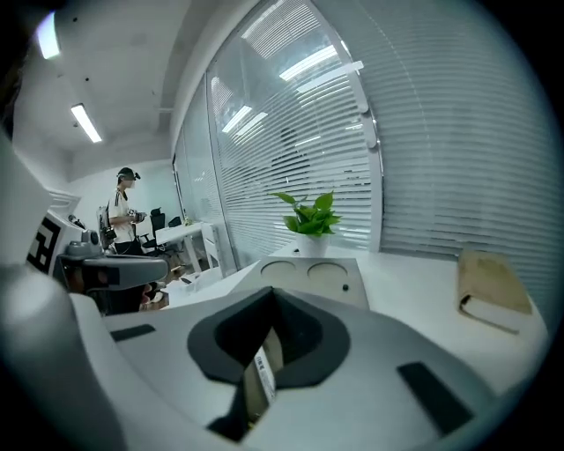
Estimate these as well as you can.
**Question:** Which is farther from the spot the photo was taken from, point (256,184) or point (382,204)?
**Answer:** Point (256,184)

**Question:** Is point (274,270) more in the foreground than point (382,220)?
**Answer:** Yes

**Question:** how far away is point (273,168) from the camera in this shot
**Answer:** Around 59.9 cm

**Question:** Say the depth of point (359,172).
**Answer:** Around 36.5 cm

**Question:** I'd like the distance from the camera to point (213,244).
**Answer:** Around 76.3 cm

**Question:** I'm wondering how far point (273,168) is from point (274,270).
**Answer:** Around 47.9 cm

**Question:** Give an estimate of the distance between point (256,184) and point (359,172).
**Answer:** Around 51.0 cm

